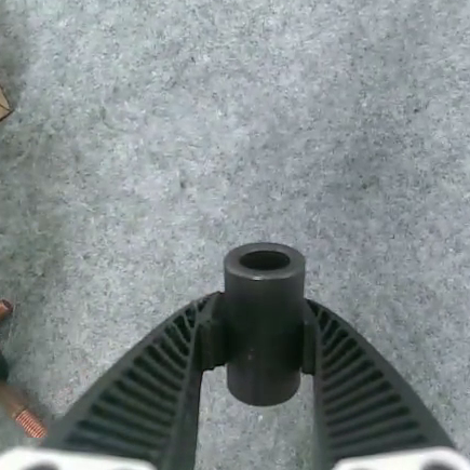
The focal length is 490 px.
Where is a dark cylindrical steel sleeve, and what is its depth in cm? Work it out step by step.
Pixel: (255, 330)
Edges: (226, 324), (301, 324)
Apparent size = 301 − 226 = 75 px
Physical size ≈ 1.8 cm
Depth = focal length × physical size ÷ apparent size = 490 × 1.8 ÷ 75 = 11.8 cm
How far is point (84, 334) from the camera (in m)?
0.279
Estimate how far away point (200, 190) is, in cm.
29.1
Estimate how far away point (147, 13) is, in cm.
32.1
